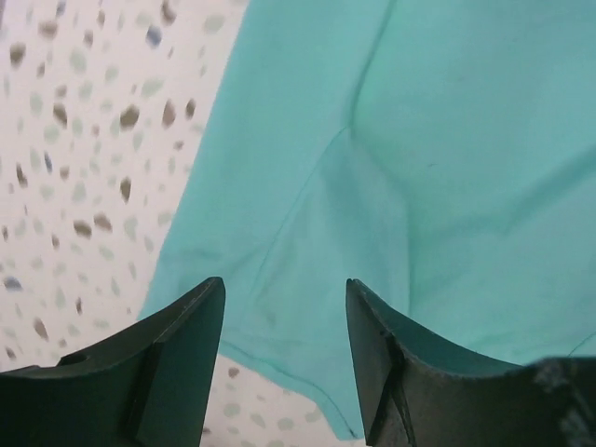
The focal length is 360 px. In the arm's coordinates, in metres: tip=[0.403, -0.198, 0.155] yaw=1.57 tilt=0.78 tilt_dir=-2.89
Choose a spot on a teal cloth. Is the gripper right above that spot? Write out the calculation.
Teal cloth: pixel (402, 146)
Going straight down, the gripper lands at: (334, 240)
Offset right in the image: about 0.050 m
Offset up in the image: about 0.073 m
Image right, in the arm's axes = (cos(yaw), sin(yaw)) = (cos(1.57), sin(1.57)) = (0.001, 1.000)
Image up, in the arm's axes = (-sin(yaw), cos(yaw)) = (-1.000, 0.001)
Move = offset right * image right + offset up * image up = 0.050 * (0.001, 1.000) + 0.073 * (-1.000, 0.001) = (-0.073, 0.050) m
Target = tip + move = (0.403, -0.198) + (-0.073, 0.050) = (0.330, -0.148) m
Length of the move = sqrt((-0.073)^2 + 0.050^2) = 0.088 m
Lined up (within 0.02 m)? 0.088 >= 0.02, so no
